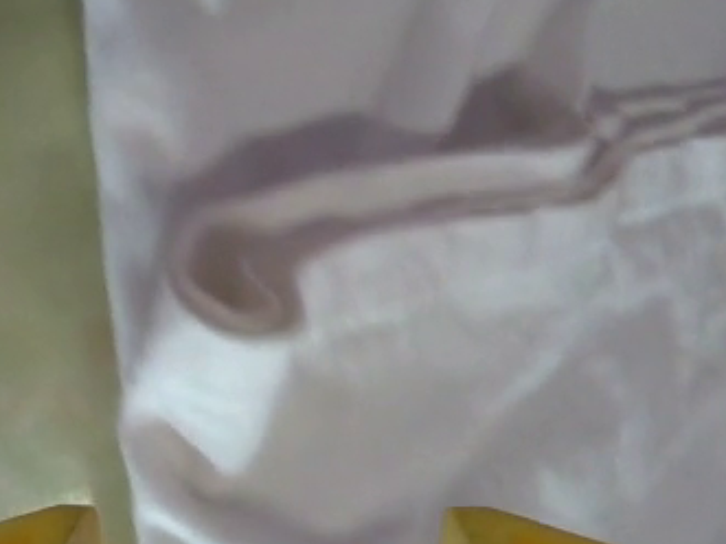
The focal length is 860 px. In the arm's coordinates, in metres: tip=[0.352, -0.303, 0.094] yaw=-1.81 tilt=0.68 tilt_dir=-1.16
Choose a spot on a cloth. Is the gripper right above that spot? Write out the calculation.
Cloth: pixel (450, 246)
Spot straight below the gripper: (47, 341)
Gap right in the image ≈ 0.082 m
Gap up in the image ≈ 0.015 m
Image right, in the arm's axes = (cos(yaw), sin(yaw)) = (cos(-1.81), sin(-1.81)) = (-0.237, -0.972)
Image up, in the arm's axes = (-sin(yaw), cos(yaw)) = (0.972, -0.237)
Move = gap right · image right + gap up · image up = 0.082 · (-0.237, -0.972) + 0.015 · (0.972, -0.237) = (-0.005, -0.083) m
New position = tip + move = (0.352, -0.303) + (-0.005, -0.083) = (0.347, -0.386) m
Distance to move = √((-0.005)² + (-0.083)²) = 0.083 m
Lined up (within 0.02 m)? 0.083 ≥ 0.02, so no
